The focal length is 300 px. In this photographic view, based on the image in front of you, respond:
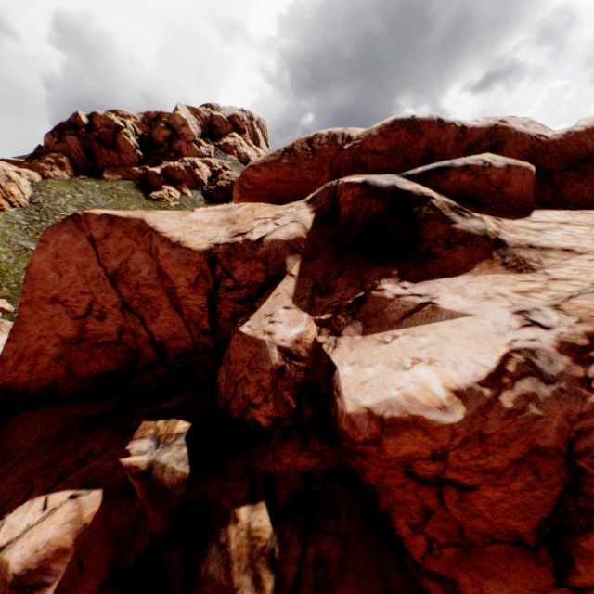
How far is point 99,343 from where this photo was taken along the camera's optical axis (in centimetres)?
1855

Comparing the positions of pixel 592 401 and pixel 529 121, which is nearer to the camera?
pixel 592 401

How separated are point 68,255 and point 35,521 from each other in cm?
1368

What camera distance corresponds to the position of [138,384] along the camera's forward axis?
60.8ft

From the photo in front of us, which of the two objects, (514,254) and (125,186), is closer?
(514,254)

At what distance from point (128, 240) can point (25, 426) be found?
11.2 metres

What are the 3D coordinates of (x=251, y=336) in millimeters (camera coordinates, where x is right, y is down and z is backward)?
(-1819, 1594, -12000)

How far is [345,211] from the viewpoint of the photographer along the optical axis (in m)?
16.5

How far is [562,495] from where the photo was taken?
22.9 ft

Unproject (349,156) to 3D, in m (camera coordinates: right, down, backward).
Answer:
(3.71, -9.95, -21.02)

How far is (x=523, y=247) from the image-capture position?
40.4 feet

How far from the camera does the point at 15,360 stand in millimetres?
18047

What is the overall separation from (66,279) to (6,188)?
120 ft

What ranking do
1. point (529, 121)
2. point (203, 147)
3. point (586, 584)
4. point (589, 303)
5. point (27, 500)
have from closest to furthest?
point (586, 584) → point (589, 303) → point (27, 500) → point (529, 121) → point (203, 147)

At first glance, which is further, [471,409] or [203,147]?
[203,147]

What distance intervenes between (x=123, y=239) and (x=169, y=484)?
14.3 m

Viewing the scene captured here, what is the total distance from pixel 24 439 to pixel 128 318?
293 inches

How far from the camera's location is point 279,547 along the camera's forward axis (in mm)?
8898

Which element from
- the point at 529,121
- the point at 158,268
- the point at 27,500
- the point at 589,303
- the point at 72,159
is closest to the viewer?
the point at 589,303

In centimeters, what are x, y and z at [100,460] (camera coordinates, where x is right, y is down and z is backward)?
(-858, 716, -1298)

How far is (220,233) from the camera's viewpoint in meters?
17.4

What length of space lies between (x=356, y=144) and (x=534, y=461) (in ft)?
67.0

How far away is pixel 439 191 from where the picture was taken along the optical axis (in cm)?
1580
